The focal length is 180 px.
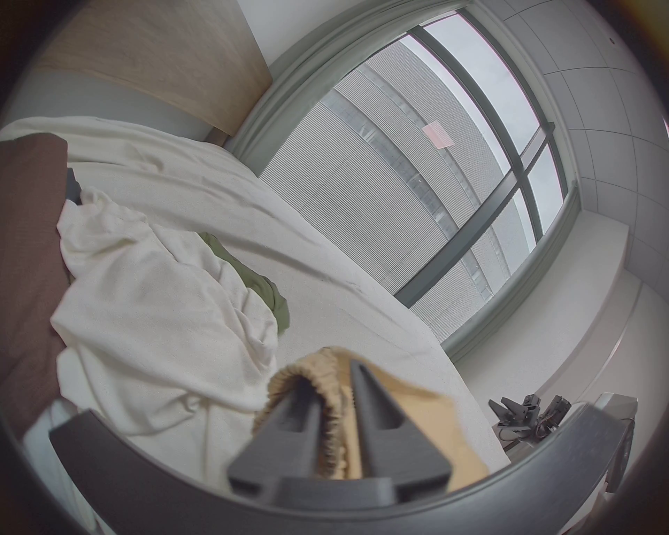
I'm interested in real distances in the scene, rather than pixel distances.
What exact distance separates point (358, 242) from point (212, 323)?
1.141 meters

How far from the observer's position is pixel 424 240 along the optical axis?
1.274 metres

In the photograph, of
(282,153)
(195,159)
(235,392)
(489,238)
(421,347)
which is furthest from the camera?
(489,238)

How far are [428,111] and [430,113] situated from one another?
1.7cm

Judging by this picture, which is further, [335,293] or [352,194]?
[352,194]

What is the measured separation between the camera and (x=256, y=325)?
0.515ft

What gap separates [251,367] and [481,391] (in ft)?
6.786

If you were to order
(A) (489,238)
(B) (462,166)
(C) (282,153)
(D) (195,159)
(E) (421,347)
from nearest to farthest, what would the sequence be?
1. (D) (195,159)
2. (E) (421,347)
3. (C) (282,153)
4. (B) (462,166)
5. (A) (489,238)

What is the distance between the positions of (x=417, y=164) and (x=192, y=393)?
1.407 m

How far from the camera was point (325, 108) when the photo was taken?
87.4 centimetres

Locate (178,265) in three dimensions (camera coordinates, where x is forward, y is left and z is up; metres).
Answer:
(0.122, 0.131, 0.001)

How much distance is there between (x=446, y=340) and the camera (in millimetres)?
1476

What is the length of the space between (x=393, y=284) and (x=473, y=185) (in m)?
1.041

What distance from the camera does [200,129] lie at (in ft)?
1.920

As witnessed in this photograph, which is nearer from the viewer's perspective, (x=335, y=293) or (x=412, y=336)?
(x=335, y=293)

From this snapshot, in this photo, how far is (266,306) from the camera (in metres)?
0.190

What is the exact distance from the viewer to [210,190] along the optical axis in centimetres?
34.9

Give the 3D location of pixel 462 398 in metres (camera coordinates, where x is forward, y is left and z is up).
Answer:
(0.559, -0.549, -0.563)

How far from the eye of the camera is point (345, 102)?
867 mm

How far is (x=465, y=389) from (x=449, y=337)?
852mm

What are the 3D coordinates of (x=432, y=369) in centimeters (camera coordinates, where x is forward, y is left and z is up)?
(56.5, -36.3, -38.1)

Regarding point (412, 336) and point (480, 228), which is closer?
point (412, 336)

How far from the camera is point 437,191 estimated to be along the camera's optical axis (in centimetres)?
114.3
